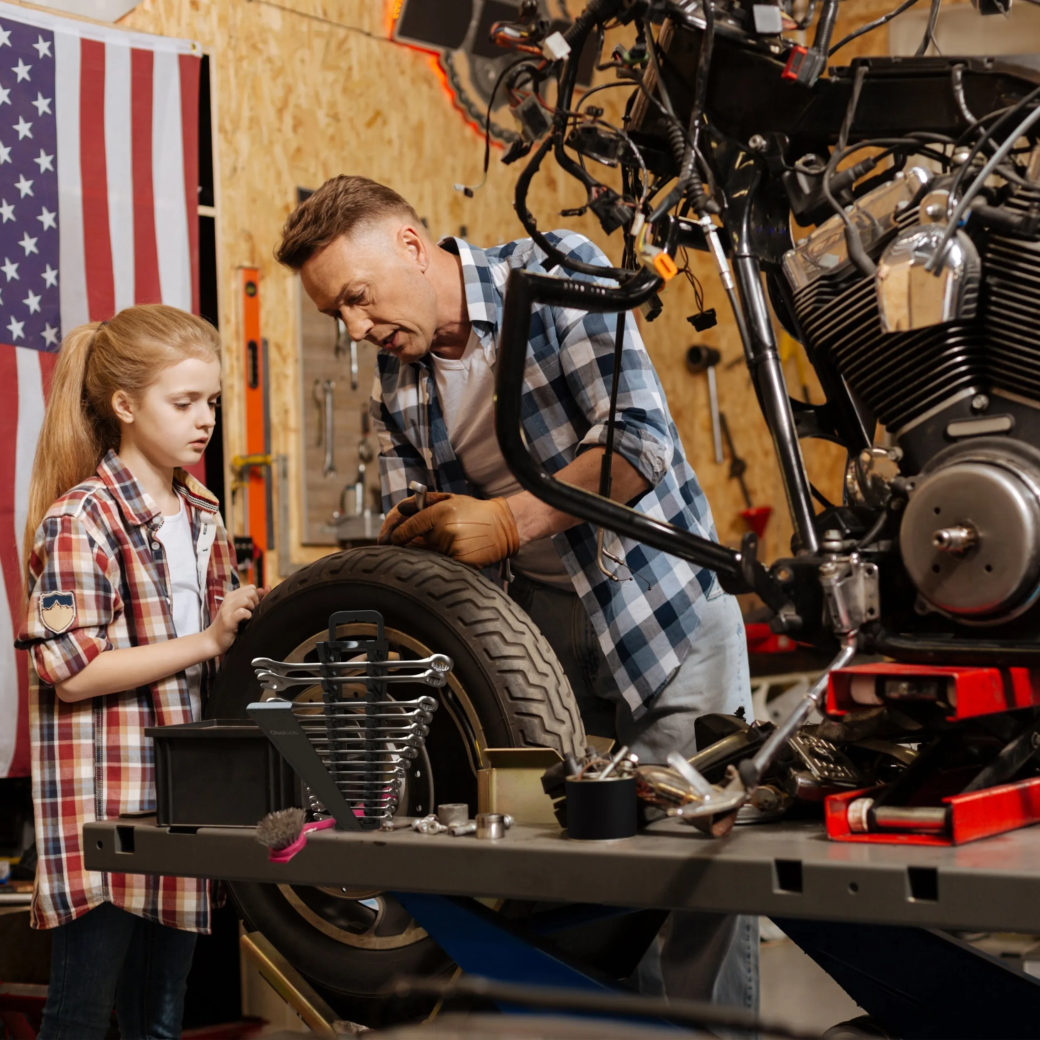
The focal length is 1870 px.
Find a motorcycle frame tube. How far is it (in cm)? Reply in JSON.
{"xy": [766, 352], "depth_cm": 264.3}
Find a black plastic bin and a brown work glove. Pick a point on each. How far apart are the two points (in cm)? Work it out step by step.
Black plastic bin: pixel (219, 775), depth ≈ 266.0 cm
Brown work glove: pixel (464, 529), depth ≈ 294.1 cm
Offset across the image ≈ 48.5 cm
Depth offset = 294.1 - 266.0 = 28.1 cm
Straight-line distance = sqrt(offset across the image^2 + depth offset^2) = sqrt(48.5^2 + 28.1^2) = 56.1 cm
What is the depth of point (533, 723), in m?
2.674
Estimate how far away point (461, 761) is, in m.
2.812
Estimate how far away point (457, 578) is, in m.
2.781
